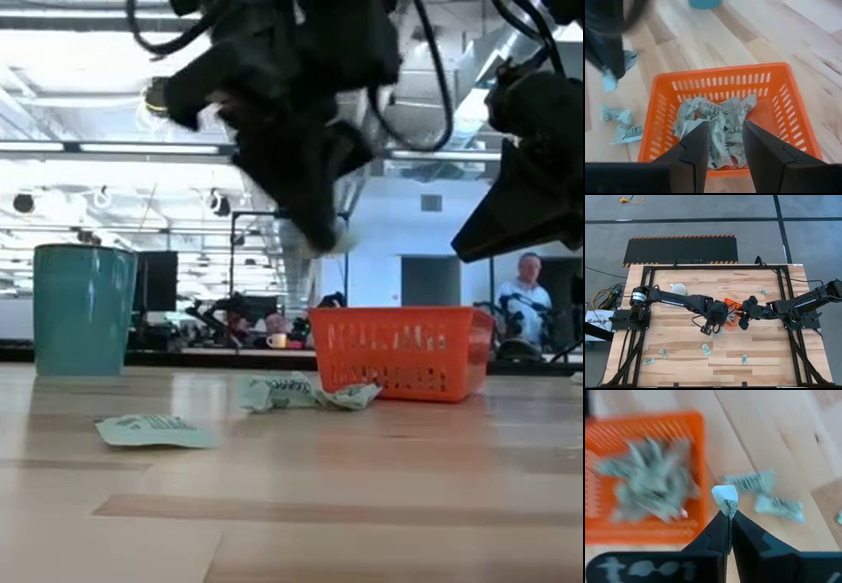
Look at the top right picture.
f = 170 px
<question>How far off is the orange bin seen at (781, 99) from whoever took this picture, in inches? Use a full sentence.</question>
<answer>Seen from the camera, the orange bin seen at (781, 99) lies at a depth of 7.8 inches.</answer>
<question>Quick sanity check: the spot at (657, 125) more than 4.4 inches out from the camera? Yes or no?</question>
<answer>yes</answer>
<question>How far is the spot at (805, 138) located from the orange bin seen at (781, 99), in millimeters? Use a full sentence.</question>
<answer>The direct distance between the spot at (805, 138) and the orange bin seen at (781, 99) works out to 56 millimeters.</answer>
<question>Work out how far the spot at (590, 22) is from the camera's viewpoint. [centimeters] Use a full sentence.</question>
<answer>The distance between the lens and the spot at (590, 22) is 11.7 centimeters.</answer>
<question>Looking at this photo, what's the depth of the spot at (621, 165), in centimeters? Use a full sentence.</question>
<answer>The spot at (621, 165) appears at a camera distance of 3.5 centimeters.</answer>
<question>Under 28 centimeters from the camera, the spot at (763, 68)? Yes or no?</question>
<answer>yes</answer>
